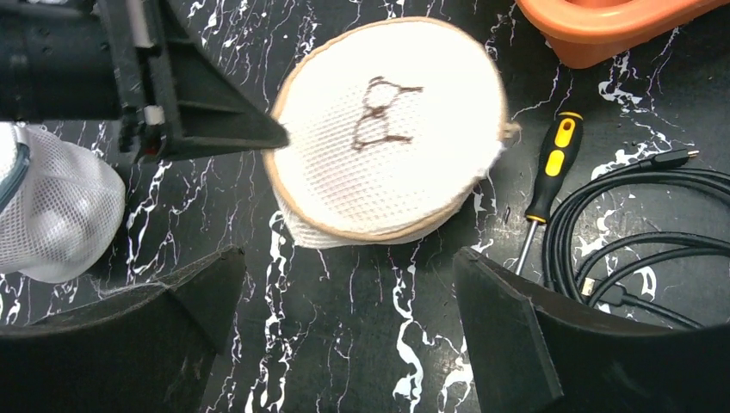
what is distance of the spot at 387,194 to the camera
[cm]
Its depth is about 22.2 centimetres.
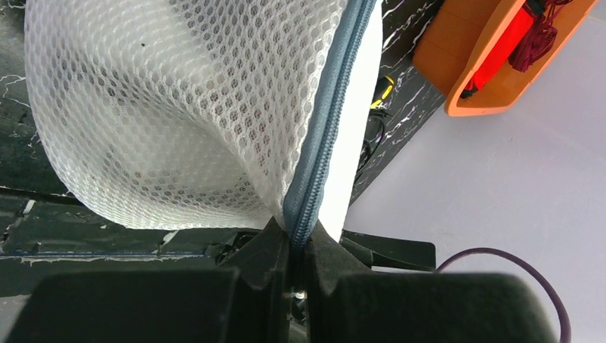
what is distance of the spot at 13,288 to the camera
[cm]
Its depth is about 31.0 centimetres.
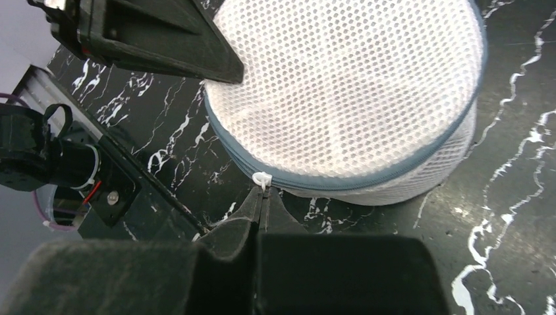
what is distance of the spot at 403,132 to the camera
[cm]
Its depth is about 14.1 centimetres.
